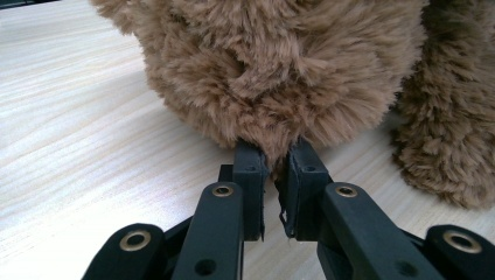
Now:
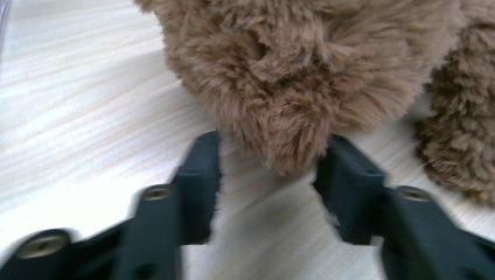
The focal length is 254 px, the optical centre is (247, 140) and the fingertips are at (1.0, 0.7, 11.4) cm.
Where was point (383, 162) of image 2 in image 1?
[362, 169]
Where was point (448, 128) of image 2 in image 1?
[420, 133]
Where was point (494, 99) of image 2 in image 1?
[457, 106]
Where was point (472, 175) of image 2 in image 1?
[444, 178]
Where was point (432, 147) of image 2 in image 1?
[407, 153]
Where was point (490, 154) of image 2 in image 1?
[459, 157]
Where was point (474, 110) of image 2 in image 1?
[441, 116]
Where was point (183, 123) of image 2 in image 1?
[167, 140]
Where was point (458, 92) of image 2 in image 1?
[425, 100]
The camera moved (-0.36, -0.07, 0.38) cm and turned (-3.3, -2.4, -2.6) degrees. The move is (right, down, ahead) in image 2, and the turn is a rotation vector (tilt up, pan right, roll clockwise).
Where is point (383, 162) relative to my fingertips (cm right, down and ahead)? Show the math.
Same point in image 1: (362, 169)
Lens distortion: small
Without the rotation = (362, 169) rotated by (3.3, 2.4, 2.6) degrees = (373, 160)
Shift in x = 373 - 383 = -10 px
Pixels from centre = 373 - 247 = 126 px
Depth = (focal length × move right - pixels from centre × move ahead) / shift = (254 × (-0.36) - 126 × 0.38) / (-10) = (-91.44 - 47.88) / (-10) = -139.32 / (-10) = 13.9 cm
Right of the camera = (x - centre x) × depth / focal length = (383 - 247) × 13.9 / 254 = 7.4 cm
Down from the camera = (y - centre y) × depth / focal length = (162 - 140) × 13.9 / 254 = 1.2 cm
Offset = (right, down, depth) - fingertips = (7.4, 1.2, 13.9) - (1.0, 0.7, 11.4) = (6.4, 0.5, 2.5) cm
Would the fingertips close on that exact spot? no
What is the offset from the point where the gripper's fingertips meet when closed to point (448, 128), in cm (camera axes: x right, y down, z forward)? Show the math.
Same point in image 1: (420, 133)
Lens distortion: small, but the parallax is too slight for a reliable depth
Depth by eye ≈ 13.8 cm
Right of the camera ≈ 11.1 cm
Down from the camera ≈ -0.7 cm
Offset = (right, down, depth) - fingertips = (11.1, -0.7, 13.8) - (1.0, 0.7, 11.4) = (10.1, -1.4, 2.4) cm
Would the fingertips close on that exact spot? no
